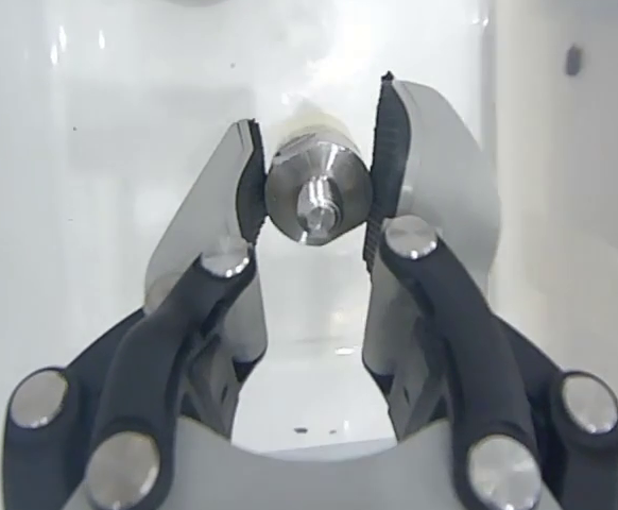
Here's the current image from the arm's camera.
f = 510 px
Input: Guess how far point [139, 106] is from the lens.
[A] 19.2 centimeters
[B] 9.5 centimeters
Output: A
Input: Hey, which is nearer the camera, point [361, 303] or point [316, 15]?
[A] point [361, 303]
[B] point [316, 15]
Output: B
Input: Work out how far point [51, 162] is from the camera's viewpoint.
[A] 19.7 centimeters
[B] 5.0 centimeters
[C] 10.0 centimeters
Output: A
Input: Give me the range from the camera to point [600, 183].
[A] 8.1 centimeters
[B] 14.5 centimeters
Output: B
